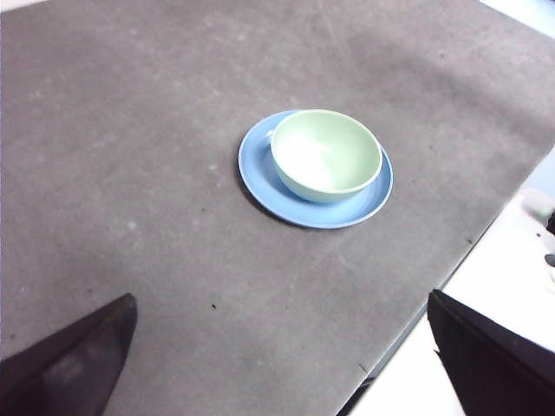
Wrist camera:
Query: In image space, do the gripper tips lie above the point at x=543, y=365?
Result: Yep
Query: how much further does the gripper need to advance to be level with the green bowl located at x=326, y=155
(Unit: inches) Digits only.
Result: 16.5
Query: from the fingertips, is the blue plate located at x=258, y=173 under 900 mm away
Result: Yep
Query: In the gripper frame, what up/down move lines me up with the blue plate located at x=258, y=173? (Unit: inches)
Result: down 2.5
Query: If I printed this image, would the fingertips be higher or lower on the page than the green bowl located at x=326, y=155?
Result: Lower
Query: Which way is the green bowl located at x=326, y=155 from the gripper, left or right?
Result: right
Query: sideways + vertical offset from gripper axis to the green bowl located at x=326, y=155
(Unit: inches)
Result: right 2.2 / down 1.9
